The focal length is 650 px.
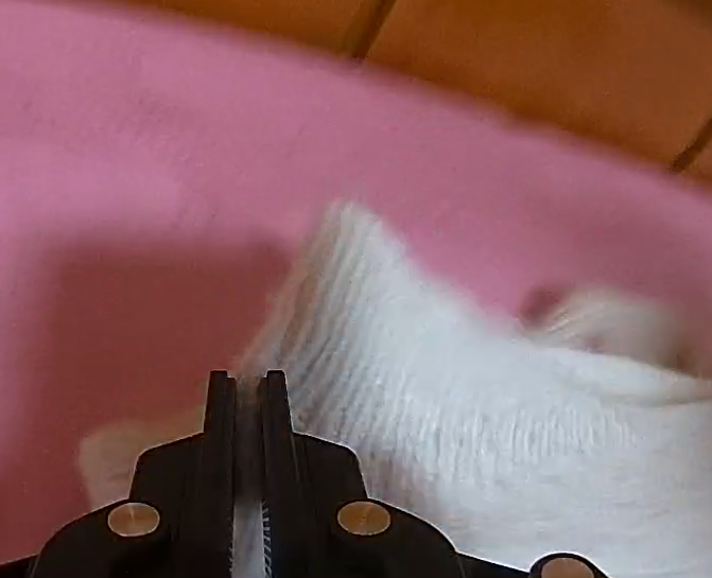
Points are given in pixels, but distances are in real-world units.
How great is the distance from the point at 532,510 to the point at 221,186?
0.597 ft

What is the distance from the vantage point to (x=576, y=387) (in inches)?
9.87

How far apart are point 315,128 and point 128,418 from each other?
0.655 ft

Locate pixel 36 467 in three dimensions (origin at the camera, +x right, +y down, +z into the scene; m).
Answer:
(-0.088, 0.053, 0.164)

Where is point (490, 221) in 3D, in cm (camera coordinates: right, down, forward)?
(7.5, -3.6, 35.2)

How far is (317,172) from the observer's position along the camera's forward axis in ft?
1.02

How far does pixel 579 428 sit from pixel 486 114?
0.27 metres

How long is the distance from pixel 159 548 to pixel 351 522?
0.99 inches

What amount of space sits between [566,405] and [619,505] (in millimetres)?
48

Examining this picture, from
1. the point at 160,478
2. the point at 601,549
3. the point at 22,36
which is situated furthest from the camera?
the point at 22,36

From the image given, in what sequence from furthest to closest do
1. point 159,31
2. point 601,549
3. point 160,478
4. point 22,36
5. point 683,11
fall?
point 683,11 → point 159,31 → point 22,36 → point 601,549 → point 160,478

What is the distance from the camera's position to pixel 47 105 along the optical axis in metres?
0.26

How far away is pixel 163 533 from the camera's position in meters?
0.08

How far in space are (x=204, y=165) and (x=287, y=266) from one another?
61 millimetres

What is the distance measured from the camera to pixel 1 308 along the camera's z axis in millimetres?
188

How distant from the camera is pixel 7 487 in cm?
15.6

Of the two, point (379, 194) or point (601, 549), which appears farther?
point (379, 194)

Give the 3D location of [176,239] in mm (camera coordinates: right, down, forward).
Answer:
(-69, -19, 243)

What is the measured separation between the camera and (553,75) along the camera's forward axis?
47.4 cm

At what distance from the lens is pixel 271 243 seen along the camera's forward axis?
265 millimetres

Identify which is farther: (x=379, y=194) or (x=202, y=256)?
(x=379, y=194)

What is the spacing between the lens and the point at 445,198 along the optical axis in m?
0.35

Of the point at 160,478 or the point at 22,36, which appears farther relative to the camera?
the point at 22,36
